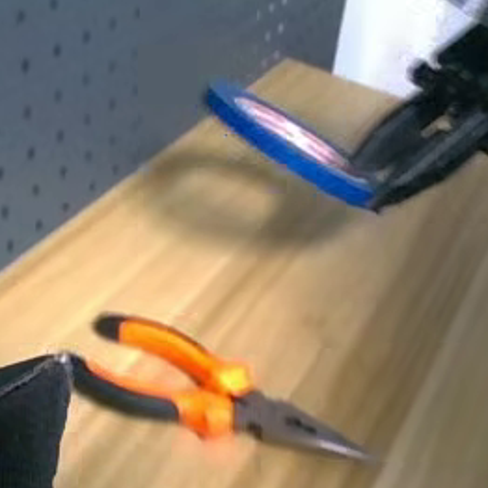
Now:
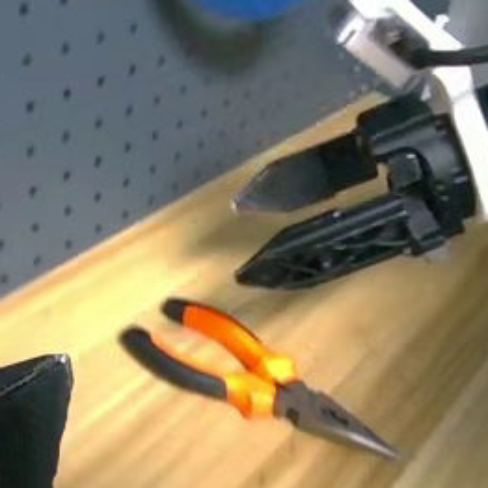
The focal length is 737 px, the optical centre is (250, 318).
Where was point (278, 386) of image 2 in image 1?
[234, 399]
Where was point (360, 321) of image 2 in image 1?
[310, 311]
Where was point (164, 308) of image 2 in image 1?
[97, 326]
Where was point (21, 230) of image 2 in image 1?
out of view
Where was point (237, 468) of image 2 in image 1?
out of view
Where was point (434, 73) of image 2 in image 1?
moved
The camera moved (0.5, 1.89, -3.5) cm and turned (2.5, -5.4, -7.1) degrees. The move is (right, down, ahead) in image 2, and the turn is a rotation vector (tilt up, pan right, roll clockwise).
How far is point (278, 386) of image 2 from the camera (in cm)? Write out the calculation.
Same point in image 1: (234, 399)
Lens distortion: small
Without the rotation = (234, 399) rotated by (-2.5, 5.4, 7.1) degrees = (292, 434)
Disparity in y = 434 − 386 = 48 px
Pixels from centre = 434 − 318 = 116 px
Depth = (focal length × move down − pixels from centre × move ahead) ÷ disparity = (737 × 1.89 − 116 × (-3.5)) ÷ 48 = (1392.93 − (-406)) ÷ 48 = 1798.93 ÷ 48 = 37.5 cm
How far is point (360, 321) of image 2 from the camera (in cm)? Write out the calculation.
Same point in image 1: (310, 311)
Lens distortion: small
Without the rotation = (310, 311) rotated by (-2.5, 5.4, 7.1) degrees = (379, 355)
Disparity in y = 355 − 321 = 34 px
Pixels from centre = 355 − 318 = 37 px
Depth = (focal length × move down − pixels from centre × move ahead) ÷ disparity = (737 × 1.89 − 37 × (-3.5)) ÷ 34 = (1392.93 − (-129.5)) ÷ 34 = 1522.43 ÷ 34 = 44.8 cm
